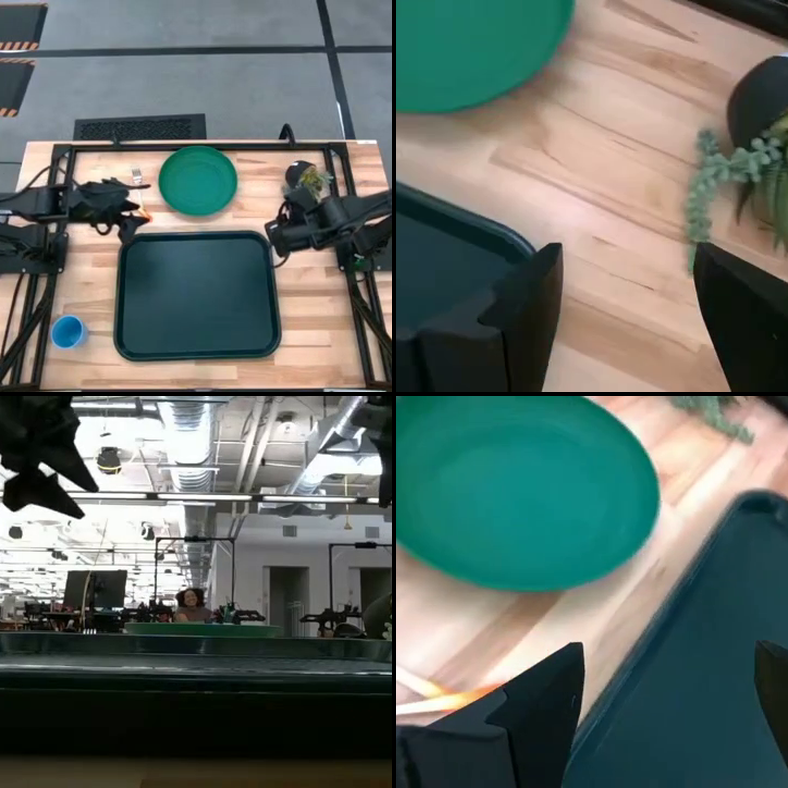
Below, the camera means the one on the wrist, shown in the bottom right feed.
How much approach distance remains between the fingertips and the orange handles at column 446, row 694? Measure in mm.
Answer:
117 millimeters
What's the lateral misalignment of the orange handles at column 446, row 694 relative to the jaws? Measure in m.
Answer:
0.147 meters to the left
